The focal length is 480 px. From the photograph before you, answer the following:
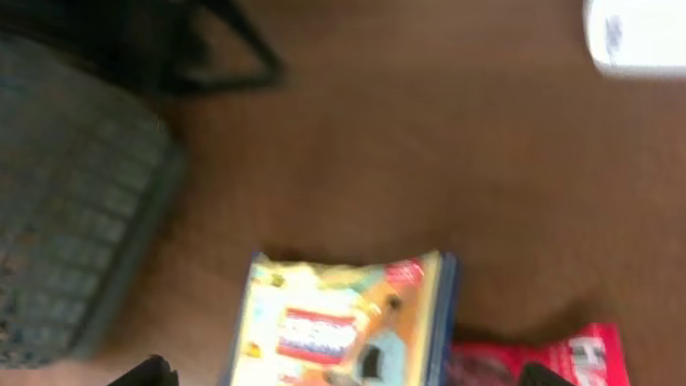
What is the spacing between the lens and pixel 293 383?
15.73 inches

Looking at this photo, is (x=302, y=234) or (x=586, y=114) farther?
(x=302, y=234)

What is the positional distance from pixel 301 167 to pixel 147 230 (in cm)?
22.8

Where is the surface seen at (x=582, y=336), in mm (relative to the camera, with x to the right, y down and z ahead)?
(155, 93, 305)

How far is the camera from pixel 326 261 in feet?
1.573

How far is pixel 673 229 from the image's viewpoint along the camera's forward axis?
327 millimetres

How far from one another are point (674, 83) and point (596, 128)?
64 millimetres

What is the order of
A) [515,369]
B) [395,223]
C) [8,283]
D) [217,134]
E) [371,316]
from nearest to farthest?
[515,369], [371,316], [395,223], [8,283], [217,134]

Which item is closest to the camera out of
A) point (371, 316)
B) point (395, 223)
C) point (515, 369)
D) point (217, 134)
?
point (515, 369)

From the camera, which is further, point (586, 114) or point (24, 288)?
point (24, 288)

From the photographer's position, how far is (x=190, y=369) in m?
0.511

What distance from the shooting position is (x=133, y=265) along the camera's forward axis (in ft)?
2.009

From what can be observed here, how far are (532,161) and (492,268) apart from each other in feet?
0.330

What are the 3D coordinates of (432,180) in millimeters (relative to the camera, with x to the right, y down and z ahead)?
(85, -12, 455)

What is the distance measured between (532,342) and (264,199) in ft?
1.127

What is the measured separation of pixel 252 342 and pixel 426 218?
0.650ft

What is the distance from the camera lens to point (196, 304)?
55.5 centimetres

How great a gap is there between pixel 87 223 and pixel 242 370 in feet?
0.884

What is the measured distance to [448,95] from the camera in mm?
493

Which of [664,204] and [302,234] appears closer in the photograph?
[664,204]

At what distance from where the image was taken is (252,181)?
602mm

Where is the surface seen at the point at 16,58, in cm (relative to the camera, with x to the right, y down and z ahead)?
(-31.8, -13.1, 46.5)

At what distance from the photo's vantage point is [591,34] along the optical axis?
382mm
